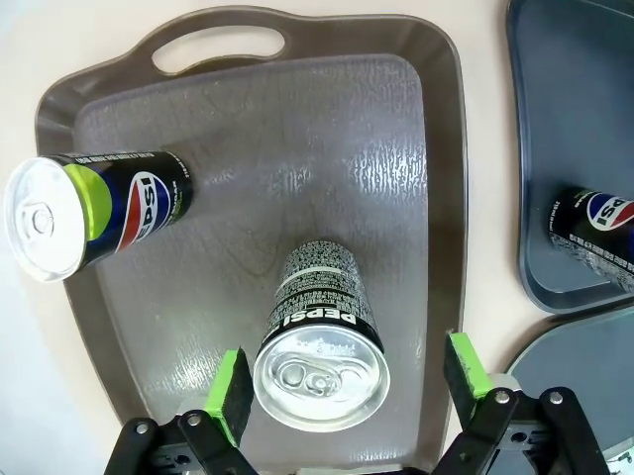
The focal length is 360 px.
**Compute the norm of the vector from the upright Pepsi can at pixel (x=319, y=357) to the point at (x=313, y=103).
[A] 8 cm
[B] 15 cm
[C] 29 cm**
[B] 15 cm

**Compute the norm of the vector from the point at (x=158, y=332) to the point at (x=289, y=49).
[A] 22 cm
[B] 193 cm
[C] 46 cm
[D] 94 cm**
[A] 22 cm

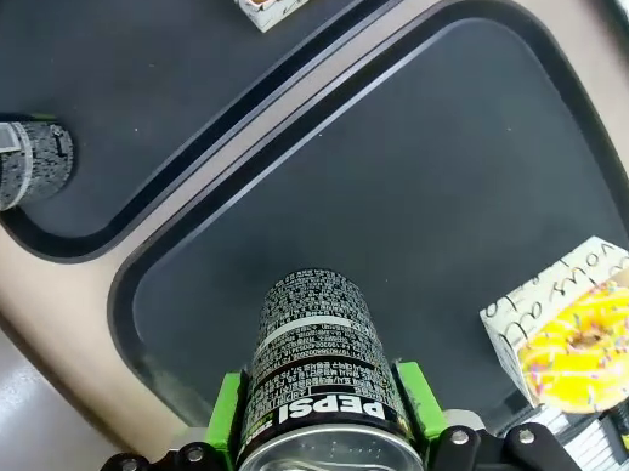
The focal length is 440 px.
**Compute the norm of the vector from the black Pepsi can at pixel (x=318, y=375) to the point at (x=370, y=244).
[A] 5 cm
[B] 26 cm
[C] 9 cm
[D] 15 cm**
[D] 15 cm

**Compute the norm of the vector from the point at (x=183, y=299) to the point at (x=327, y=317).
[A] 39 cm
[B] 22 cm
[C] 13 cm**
[C] 13 cm

